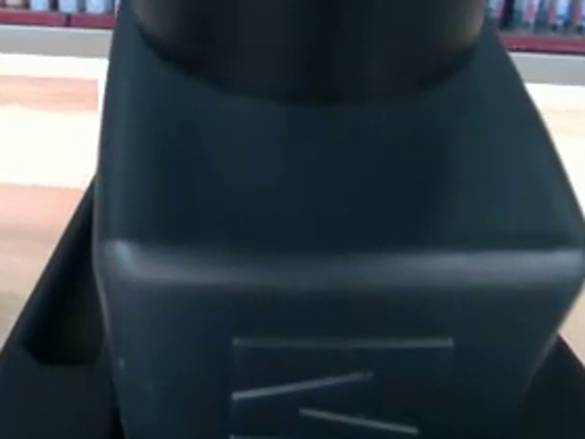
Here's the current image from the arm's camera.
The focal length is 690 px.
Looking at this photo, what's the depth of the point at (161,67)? 6.4 centimetres
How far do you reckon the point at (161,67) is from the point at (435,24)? 2.6 centimetres
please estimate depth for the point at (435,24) 6.1 centimetres
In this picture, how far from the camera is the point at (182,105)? 6.2 centimetres
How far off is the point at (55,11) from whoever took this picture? 188.4 centimetres
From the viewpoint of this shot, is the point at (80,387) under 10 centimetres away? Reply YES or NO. YES
